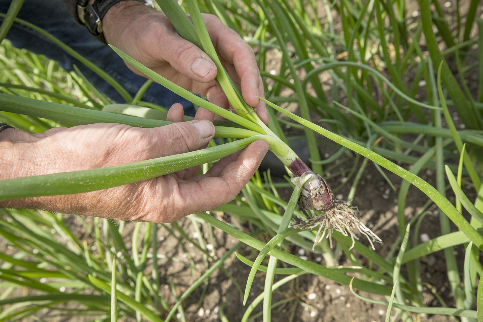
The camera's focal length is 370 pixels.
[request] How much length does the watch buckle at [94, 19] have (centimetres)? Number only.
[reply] 2.4
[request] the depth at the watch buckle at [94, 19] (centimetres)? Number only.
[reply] 27.7
